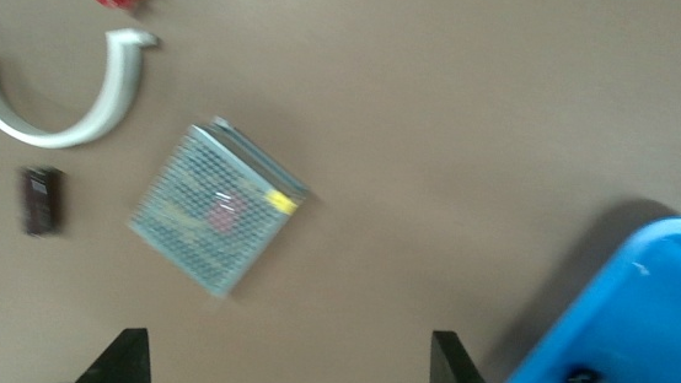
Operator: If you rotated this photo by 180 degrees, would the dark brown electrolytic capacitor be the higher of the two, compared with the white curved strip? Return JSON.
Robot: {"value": "yes"}
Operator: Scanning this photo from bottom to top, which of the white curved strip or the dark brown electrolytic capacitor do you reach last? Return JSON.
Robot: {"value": "the white curved strip"}
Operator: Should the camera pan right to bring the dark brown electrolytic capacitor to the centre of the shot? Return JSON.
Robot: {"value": "no"}
